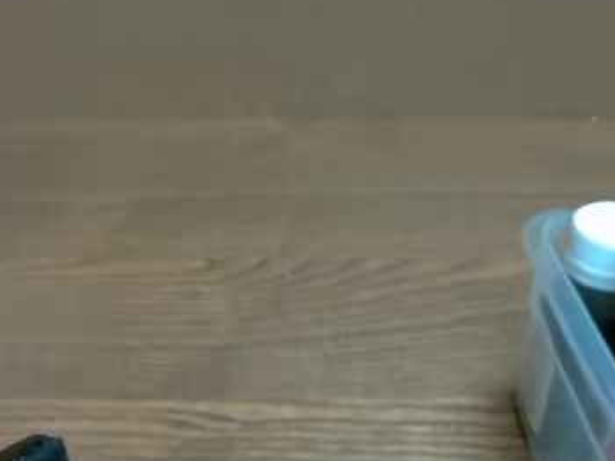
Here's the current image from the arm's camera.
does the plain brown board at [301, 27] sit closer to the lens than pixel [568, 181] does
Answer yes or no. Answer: No
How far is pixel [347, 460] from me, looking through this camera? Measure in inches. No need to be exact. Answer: 10 inches
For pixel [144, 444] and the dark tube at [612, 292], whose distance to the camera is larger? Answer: Pixel [144, 444]
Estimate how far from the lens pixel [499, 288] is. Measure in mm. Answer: 349 millimeters
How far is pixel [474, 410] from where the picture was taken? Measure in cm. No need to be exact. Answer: 27 centimeters
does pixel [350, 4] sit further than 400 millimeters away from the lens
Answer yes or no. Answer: Yes
